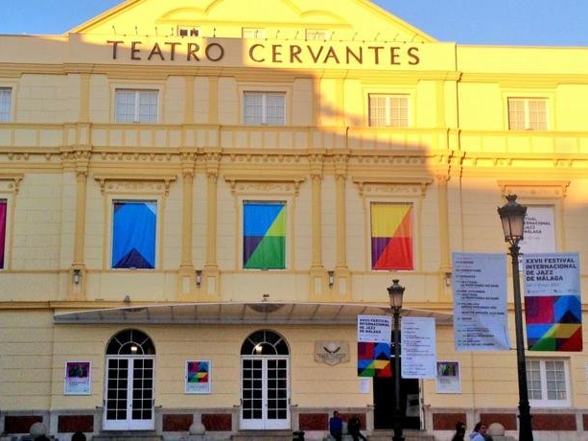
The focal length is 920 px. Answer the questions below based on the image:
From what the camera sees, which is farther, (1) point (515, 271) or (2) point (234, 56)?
(2) point (234, 56)

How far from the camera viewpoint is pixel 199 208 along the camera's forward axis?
30155 millimetres

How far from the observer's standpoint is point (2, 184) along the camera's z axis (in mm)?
29930

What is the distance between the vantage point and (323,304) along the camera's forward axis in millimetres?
27601

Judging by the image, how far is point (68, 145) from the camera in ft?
98.6

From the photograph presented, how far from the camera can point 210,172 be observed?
30244 millimetres

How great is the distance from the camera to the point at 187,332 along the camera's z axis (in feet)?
96.0

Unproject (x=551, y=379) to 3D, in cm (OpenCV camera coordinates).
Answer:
(842, 520, 3030)

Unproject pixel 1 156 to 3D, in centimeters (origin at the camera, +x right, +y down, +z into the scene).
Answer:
(-967, -211, 3001)

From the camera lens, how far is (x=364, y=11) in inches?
1292

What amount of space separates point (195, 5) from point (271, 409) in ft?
47.1

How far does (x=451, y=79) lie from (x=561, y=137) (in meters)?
4.28

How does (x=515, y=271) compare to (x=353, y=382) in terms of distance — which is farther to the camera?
(x=353, y=382)

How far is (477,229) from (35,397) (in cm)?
1541

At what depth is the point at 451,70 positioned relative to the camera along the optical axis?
104ft

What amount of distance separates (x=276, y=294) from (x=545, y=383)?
9.26 metres

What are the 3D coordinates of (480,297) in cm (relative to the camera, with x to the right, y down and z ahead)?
(329, 136, 1629)

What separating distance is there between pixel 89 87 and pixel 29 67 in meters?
2.14

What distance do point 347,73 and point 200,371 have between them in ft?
36.7

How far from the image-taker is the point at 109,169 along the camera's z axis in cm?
3014
